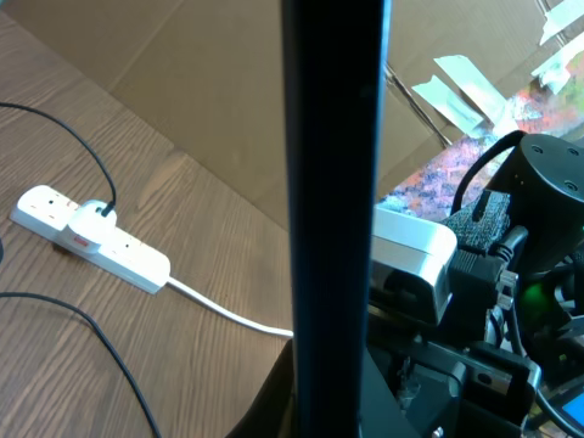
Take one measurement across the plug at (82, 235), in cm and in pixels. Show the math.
Physical size ≈ 5.6 cm
Edges: (71, 249), (101, 215)
Apparent size = √((101 − 71)² + (249 − 215)²) = 45 px
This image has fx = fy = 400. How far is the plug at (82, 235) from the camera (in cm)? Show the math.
Distance from the camera = focal length × physical size / apparent size = 400 × 5.6 / 45 = 49.8 cm
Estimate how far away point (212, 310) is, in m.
0.641
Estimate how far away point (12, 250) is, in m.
0.458
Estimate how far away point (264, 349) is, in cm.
67.9
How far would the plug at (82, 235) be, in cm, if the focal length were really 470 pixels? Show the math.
Distance from the camera = focal length × physical size / apparent size = 470 × 5.6 / 45 = 58.5 cm
